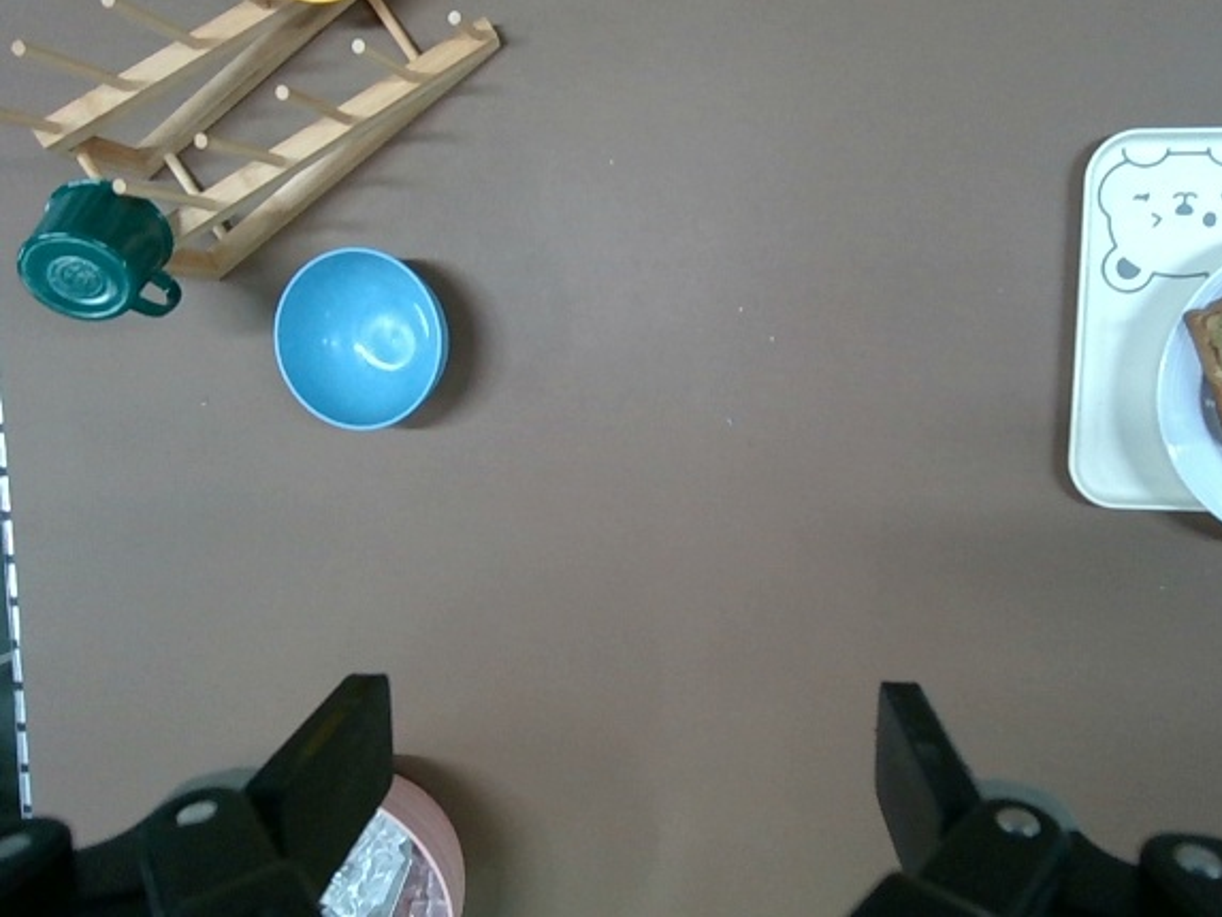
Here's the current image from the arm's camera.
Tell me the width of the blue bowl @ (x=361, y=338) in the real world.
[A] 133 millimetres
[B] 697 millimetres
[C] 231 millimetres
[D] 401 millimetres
A
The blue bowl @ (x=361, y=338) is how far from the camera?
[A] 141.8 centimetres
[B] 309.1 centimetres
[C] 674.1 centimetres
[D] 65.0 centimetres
D
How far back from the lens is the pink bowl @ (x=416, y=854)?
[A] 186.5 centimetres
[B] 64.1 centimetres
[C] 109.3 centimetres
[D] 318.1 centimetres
B
